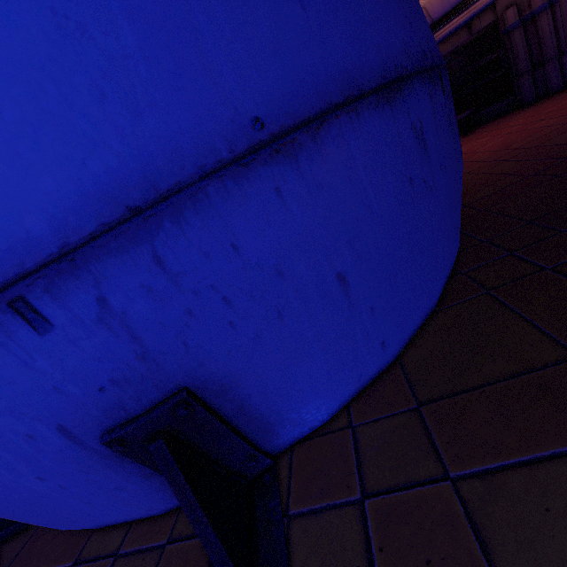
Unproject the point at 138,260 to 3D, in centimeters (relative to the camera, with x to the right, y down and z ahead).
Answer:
(-59, -9, 115)

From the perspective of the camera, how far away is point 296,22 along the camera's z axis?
1.27 m

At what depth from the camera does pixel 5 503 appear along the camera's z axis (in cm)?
167

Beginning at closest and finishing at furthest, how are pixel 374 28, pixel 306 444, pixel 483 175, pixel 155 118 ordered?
pixel 155 118
pixel 374 28
pixel 306 444
pixel 483 175

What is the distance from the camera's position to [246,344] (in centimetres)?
139

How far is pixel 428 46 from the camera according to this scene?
1.95m

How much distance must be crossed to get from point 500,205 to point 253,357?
389cm

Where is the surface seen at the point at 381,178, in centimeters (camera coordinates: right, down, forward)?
(54, -58, 157)

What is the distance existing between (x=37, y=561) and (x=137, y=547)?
113cm

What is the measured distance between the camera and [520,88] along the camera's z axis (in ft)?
27.8

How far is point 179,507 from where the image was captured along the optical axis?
6.60 ft

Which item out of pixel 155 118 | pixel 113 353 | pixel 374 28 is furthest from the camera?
pixel 374 28

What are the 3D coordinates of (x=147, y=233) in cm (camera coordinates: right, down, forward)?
(-54, -20, 113)

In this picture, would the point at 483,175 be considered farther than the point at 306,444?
Yes

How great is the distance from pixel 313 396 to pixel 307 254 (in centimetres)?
91

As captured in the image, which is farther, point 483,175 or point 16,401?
point 483,175

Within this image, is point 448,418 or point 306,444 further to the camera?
point 306,444

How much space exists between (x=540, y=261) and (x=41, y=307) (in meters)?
3.32

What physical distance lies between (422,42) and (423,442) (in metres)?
2.51

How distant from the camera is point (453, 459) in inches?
55.8

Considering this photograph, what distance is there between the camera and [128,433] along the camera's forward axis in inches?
52.1

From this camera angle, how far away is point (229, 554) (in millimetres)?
1329

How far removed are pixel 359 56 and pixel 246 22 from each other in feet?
2.00
